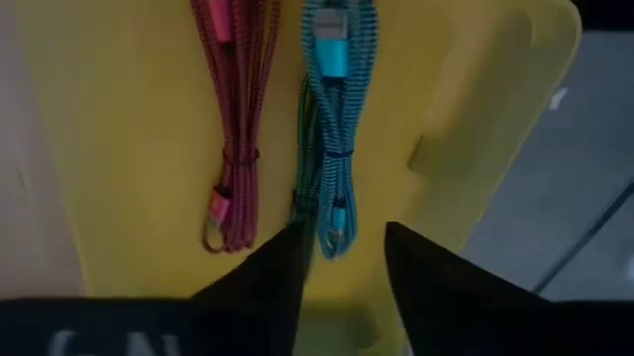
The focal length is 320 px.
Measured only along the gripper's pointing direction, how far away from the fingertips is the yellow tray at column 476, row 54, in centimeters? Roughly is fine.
10

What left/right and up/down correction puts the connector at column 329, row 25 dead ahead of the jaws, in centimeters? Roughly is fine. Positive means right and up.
-1, +7

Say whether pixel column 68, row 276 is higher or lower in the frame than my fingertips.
lower

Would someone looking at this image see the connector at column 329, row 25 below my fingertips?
no

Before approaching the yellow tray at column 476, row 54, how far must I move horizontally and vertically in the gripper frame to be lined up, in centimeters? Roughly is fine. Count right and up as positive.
+8, +6

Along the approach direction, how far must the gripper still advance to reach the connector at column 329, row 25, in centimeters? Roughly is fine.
4

